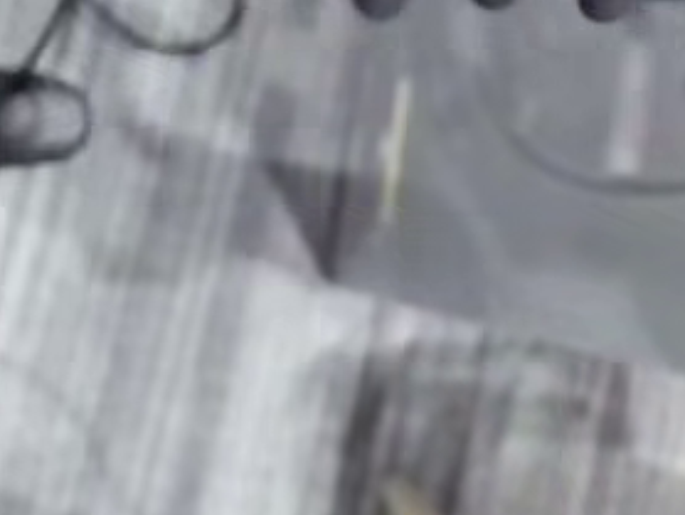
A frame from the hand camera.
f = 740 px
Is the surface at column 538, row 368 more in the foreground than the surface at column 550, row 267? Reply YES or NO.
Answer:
NO
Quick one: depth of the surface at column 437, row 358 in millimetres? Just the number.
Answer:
621
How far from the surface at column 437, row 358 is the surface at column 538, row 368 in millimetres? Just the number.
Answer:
94
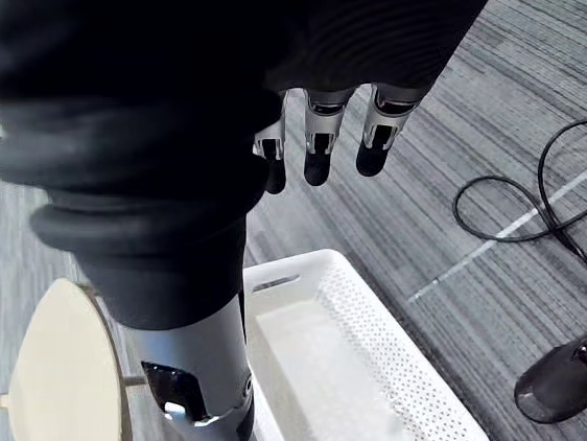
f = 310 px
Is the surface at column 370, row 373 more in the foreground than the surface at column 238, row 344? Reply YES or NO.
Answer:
NO
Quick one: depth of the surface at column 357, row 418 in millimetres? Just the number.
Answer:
519
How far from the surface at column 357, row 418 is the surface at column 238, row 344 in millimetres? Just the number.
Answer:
549
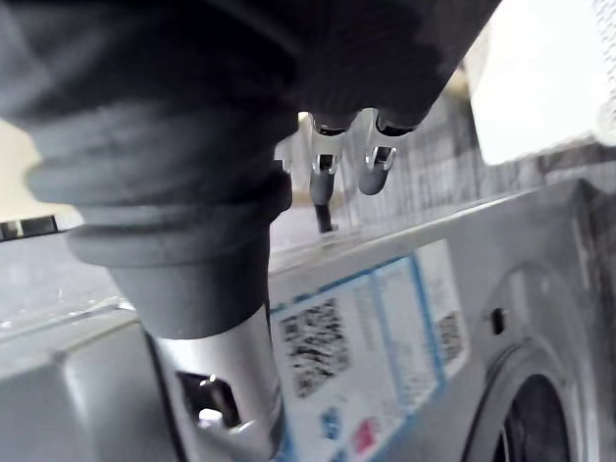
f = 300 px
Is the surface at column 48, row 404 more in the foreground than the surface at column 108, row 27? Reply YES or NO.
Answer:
NO
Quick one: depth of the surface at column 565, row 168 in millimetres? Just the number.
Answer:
520
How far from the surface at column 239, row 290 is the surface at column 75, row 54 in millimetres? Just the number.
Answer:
47
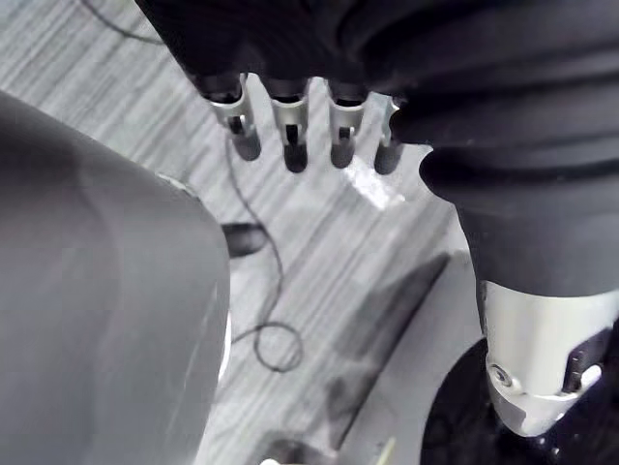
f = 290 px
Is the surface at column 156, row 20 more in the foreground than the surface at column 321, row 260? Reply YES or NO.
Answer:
YES
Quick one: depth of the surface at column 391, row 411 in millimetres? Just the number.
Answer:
624
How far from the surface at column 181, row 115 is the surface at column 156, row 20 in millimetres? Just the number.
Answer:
568
